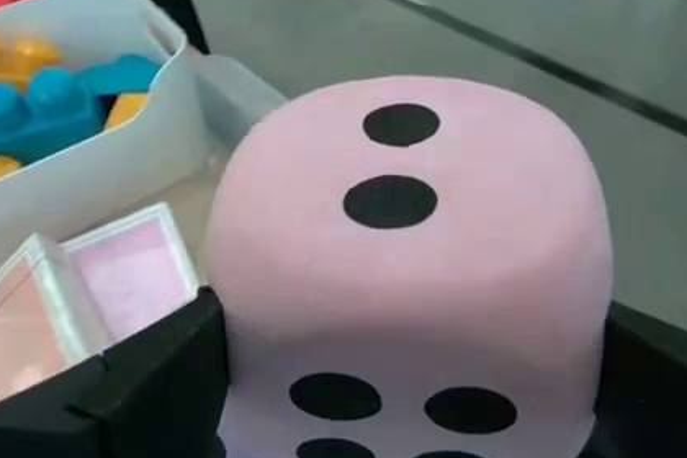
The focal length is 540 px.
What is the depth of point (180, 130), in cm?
28.1
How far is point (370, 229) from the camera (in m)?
0.088
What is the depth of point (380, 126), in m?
0.102
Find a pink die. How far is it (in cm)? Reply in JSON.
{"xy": [409, 242], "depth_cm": 8.6}
